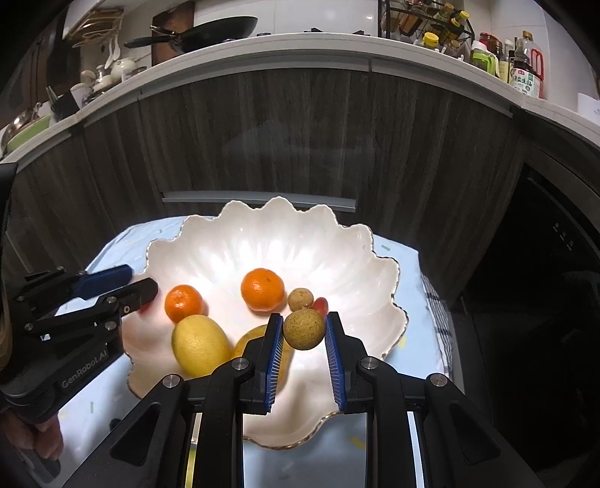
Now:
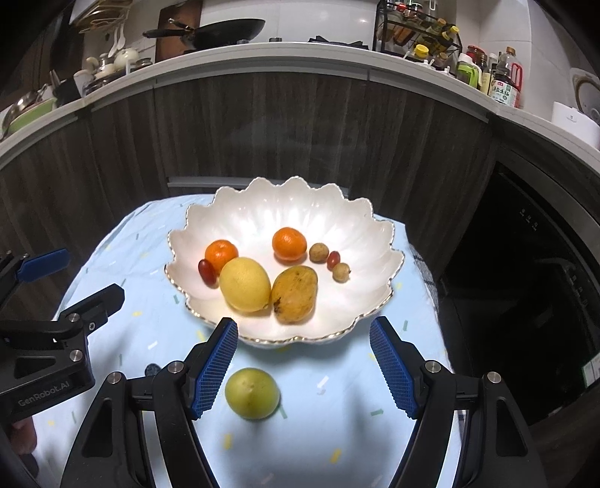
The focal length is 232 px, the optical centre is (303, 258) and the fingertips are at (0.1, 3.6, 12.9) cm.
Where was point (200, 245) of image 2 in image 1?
[163, 289]
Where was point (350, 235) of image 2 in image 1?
[341, 277]
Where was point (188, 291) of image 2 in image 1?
[136, 355]
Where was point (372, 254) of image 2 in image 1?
[368, 305]
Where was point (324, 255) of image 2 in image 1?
[305, 304]
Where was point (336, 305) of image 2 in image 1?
[314, 376]
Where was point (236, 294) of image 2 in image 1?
[184, 364]
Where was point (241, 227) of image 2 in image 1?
[212, 264]
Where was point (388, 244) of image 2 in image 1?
[389, 295]
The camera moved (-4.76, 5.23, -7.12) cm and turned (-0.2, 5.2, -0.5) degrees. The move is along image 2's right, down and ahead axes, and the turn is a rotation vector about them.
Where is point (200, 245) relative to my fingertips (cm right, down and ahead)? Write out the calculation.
Match in image 1: (163, 289)
Lens distortion: too large to triangulate
Depth: about 29.3 cm
Right of the camera: about -14.0 cm
Down from the camera: about -1.8 cm
Offset = (right, down, depth) - fingertips = (-14.0, -1.8, 29.3) - (0.1, 3.6, 12.9) = (-14.1, -5.4, 16.4) cm
Between the fingers? no
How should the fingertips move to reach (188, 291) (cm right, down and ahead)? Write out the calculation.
Match in image 1: (136, 355)
Lens distortion: too large to triangulate
Depth: about 21.9 cm
Right of the camera: about -12.0 cm
Down from the camera: about 3.4 cm
Offset = (right, down, depth) - fingertips = (-12.0, 3.4, 21.9) - (0.1, 3.6, 12.9) = (-12.1, -0.2, 9.0) cm
Between the fingers? no
